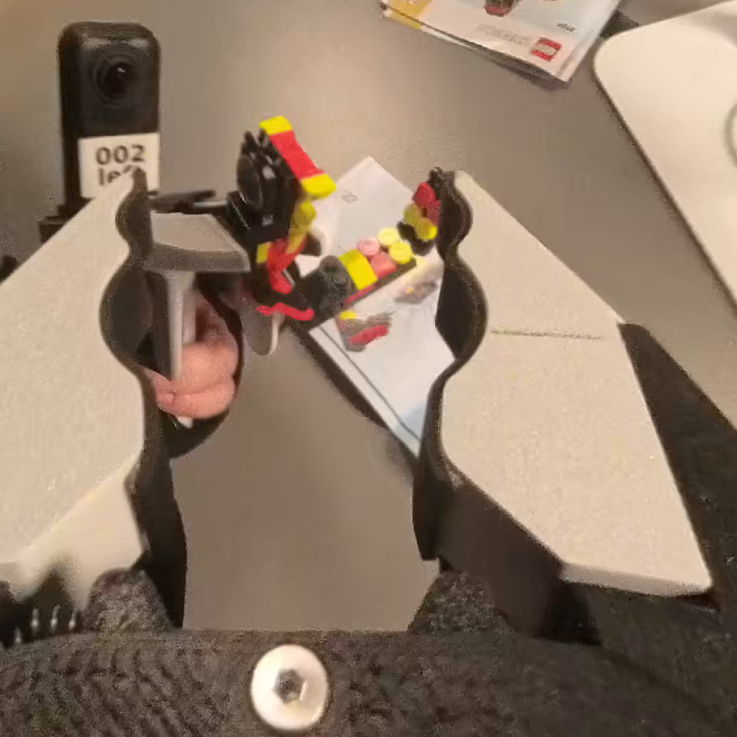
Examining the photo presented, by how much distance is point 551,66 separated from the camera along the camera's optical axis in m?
0.388

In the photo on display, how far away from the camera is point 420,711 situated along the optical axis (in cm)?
5.6

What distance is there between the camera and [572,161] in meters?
0.383

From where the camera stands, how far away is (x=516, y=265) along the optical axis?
105mm

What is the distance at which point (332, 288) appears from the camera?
0.226 meters

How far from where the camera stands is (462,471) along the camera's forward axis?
0.251 ft

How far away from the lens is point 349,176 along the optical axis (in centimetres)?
38.9

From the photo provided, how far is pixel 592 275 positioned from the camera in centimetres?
36.5

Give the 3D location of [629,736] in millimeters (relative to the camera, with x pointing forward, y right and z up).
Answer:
(57, 18, -25)

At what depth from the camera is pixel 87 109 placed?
266mm
